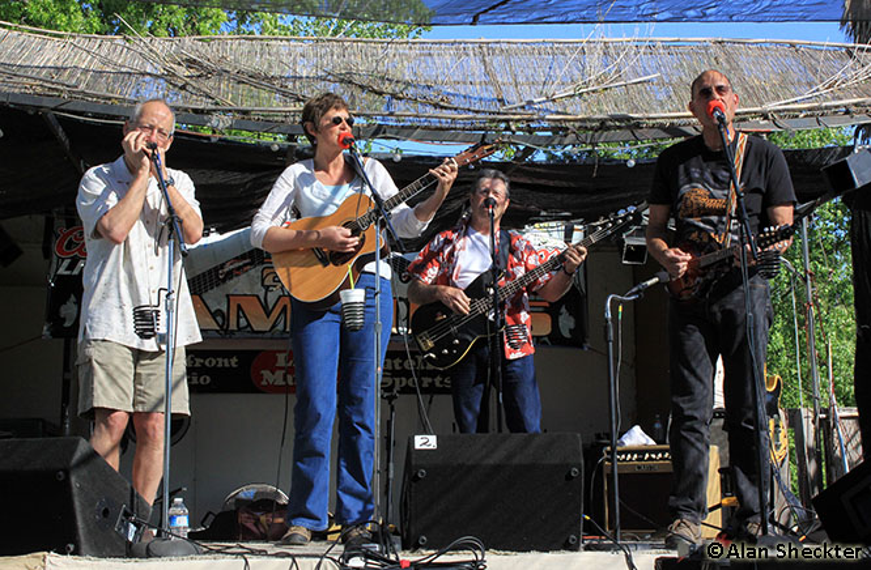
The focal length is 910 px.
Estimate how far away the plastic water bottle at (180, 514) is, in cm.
452.0
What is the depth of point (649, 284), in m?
4.938
